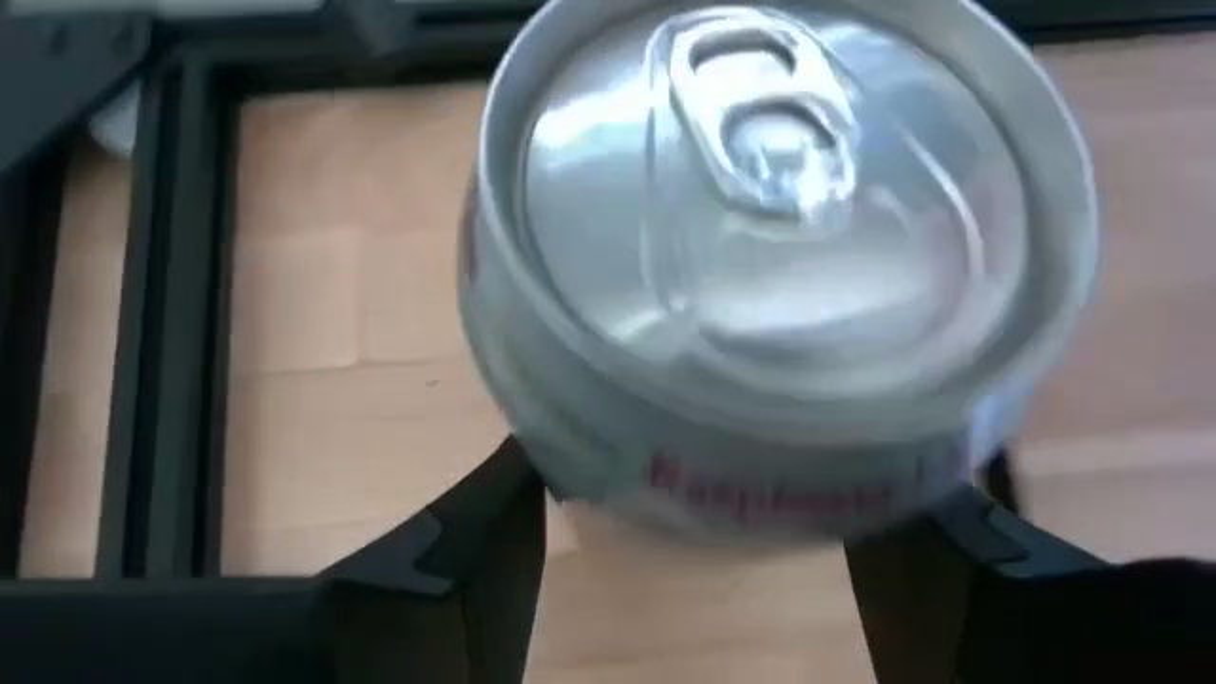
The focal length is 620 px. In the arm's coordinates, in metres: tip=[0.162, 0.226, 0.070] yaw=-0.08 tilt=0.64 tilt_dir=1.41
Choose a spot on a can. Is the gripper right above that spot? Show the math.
Can: at (779, 234)
Where the gripper would land: (670, 455)
Offset right in the picture ≈ 0.009 m
Offset up in the picture ≈ 0.023 m
Picture right, in the arm's axes = (cos(yaw), sin(yaw)) = (cos(-0.08), sin(-0.08)) = (0.997, -0.080)
Picture up, in the arm's axes = (-sin(yaw), cos(yaw)) = (0.080, 0.997)
Move = offset right * picture right + offset up * picture up = 0.009 * (0.997, -0.080) + 0.023 * (0.080, 0.997) = (0.011, 0.022) m
New position = tip + move = (0.162, 0.226) + (0.011, 0.022) = (0.173, 0.248) m
Distance to move = sqrt(0.011^2 + 0.022^2) = 0.025 m
Lined up (within 0.02 m)? 0.025 >= 0.02, so no
